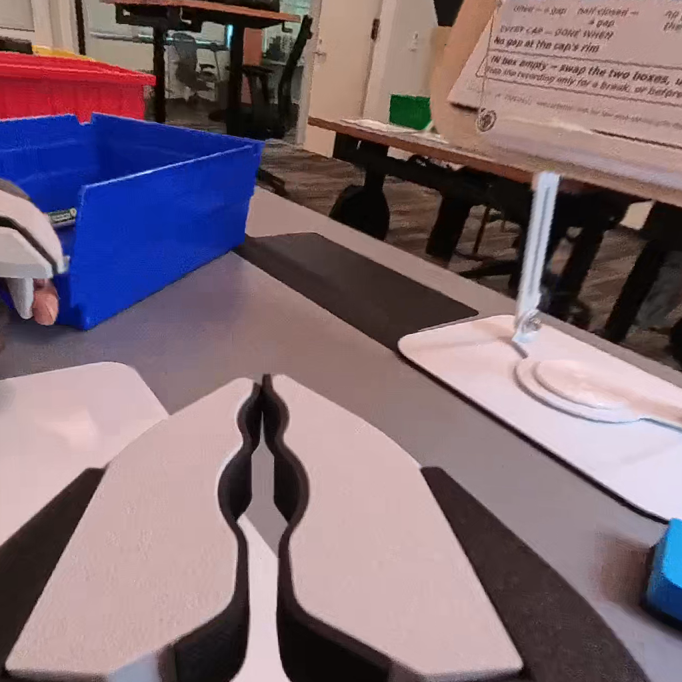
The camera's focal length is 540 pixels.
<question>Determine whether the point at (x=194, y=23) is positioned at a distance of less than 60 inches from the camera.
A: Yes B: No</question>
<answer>B</answer>
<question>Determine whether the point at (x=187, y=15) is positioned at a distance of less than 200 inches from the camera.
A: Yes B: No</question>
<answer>A</answer>
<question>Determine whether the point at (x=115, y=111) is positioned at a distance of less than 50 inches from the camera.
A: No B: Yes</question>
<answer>B</answer>
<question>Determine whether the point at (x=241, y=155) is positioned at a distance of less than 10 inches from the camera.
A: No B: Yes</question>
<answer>A</answer>
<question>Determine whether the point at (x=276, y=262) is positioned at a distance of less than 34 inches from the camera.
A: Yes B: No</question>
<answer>A</answer>
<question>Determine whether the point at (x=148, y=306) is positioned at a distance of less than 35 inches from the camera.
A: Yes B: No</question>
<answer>A</answer>
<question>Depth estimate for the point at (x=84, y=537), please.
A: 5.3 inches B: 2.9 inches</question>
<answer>B</answer>
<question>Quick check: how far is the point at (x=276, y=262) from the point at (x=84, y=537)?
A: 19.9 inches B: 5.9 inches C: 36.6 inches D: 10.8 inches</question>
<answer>A</answer>
